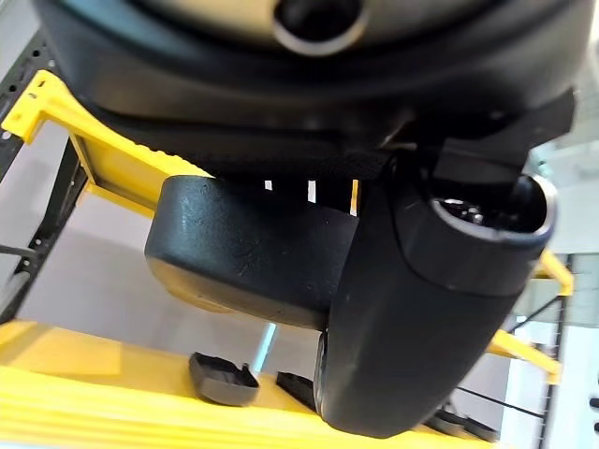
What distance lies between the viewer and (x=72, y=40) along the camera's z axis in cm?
4.6

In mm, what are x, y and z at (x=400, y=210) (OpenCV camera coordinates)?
(19, -6, 63)

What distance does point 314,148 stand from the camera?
0.062m

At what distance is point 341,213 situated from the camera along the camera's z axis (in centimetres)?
9.9

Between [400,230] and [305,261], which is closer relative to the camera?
[400,230]

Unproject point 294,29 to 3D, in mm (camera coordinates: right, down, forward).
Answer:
(-3, -33, 45)

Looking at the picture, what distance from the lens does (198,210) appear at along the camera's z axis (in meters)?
0.090

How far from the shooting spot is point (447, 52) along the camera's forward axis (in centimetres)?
4.6

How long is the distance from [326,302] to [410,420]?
0.138 feet

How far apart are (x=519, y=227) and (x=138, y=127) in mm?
84

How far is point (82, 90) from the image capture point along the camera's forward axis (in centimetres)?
5.4

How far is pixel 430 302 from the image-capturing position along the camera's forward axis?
6.4cm

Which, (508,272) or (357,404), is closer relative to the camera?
(508,272)

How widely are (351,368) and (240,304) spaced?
38 mm

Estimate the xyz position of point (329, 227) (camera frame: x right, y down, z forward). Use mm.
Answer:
(6, -3, 98)

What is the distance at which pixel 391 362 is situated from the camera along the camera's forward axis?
75 millimetres

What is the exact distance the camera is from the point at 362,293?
0.241 ft

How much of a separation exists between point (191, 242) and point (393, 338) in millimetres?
63

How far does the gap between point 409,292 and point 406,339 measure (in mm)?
14

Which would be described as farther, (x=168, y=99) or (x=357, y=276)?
(x=357, y=276)

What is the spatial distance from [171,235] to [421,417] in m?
0.092
